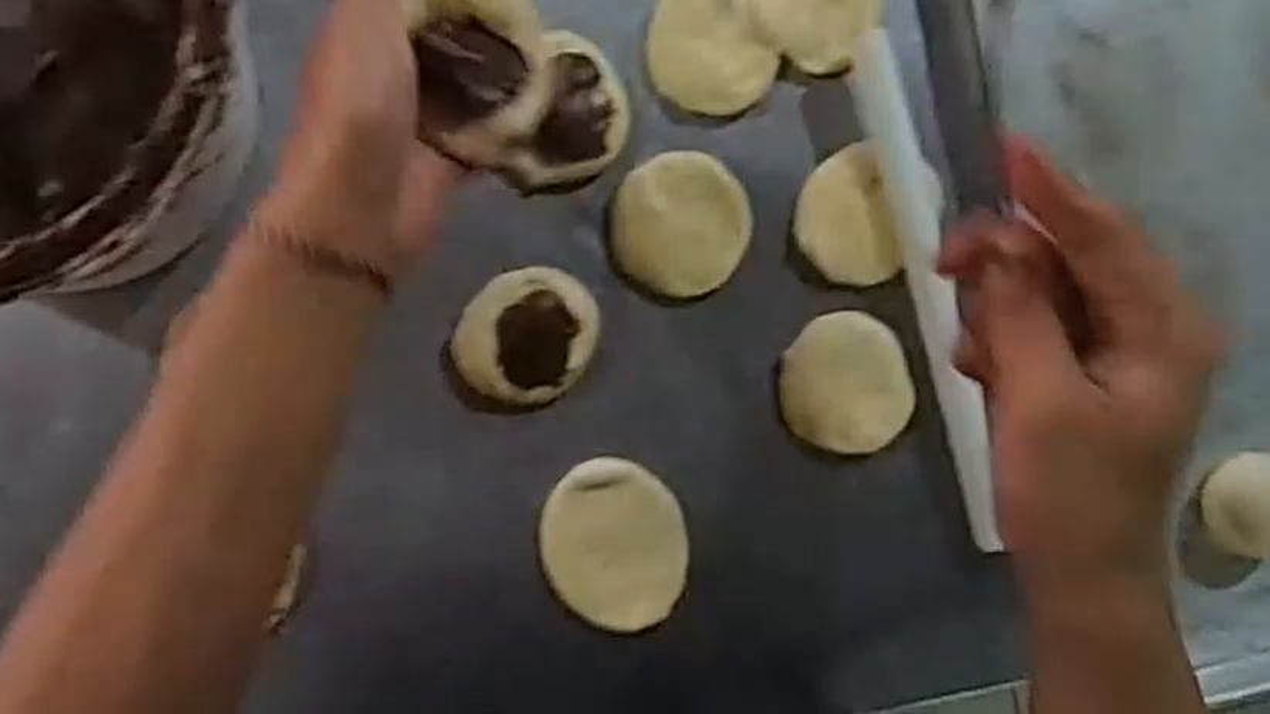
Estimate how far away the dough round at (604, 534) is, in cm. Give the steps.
Edge pixels: (612, 456), (612, 632)
Real size ≈ 9.5 cm
Size in pixels = 632 − 456 = 176 px
Focal length ≈ 1070 px
Distance = focal length × real size / size in pixels = 1070 × 9.5 / 176 = 57.8 cm
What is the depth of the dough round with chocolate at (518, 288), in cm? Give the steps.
Edge pixels: (450, 336), (600, 335)
Real size ≈ 8.0 cm
Size in pixels = √((600 − 450)² + (336 − 335)²) = 150 px
Distance = focal length × real size / size in pixels = 1070 × 8.0 / 150 = 57.1 cm
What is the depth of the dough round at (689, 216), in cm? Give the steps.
Edge pixels: (679, 150), (679, 300)
Real size ≈ 8.2 cm
Size in pixels = 300 − 150 = 150 px
Distance = focal length × real size / size in pixels = 1070 × 8.2 / 150 = 58.5 cm
